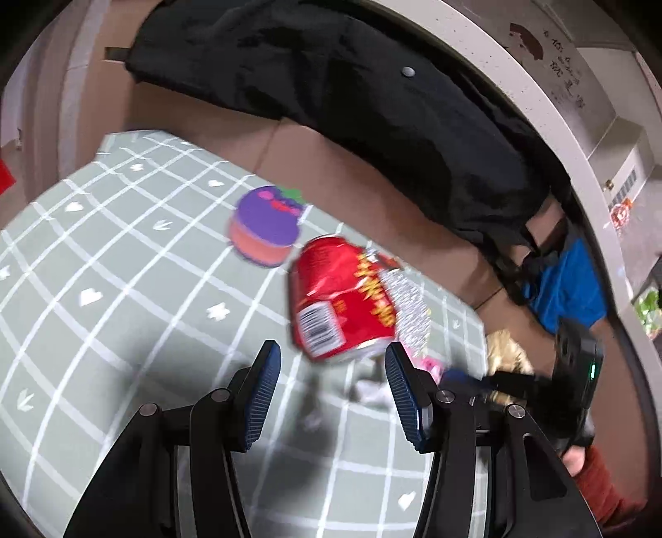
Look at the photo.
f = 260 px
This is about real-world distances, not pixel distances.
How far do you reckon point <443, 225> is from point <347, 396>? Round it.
Approximately 0.25 metres
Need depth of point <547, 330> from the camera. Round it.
Approximately 0.42 metres
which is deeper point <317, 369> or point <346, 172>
Point <346, 172>
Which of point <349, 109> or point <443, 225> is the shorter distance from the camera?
Point <349, 109>
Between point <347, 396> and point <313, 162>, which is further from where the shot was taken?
Point <313, 162>
